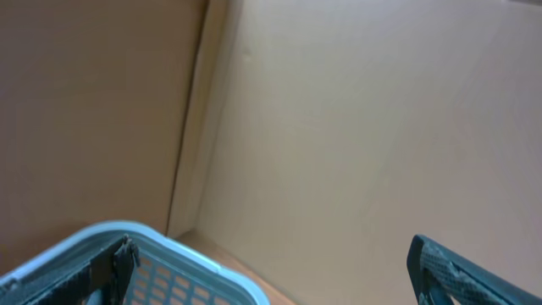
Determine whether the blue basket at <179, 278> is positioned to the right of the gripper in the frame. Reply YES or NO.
NO

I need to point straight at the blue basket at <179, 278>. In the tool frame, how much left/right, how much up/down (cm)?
left 14.4 centimetres and down 29.4 centimetres

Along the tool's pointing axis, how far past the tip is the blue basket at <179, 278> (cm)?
22.9 centimetres

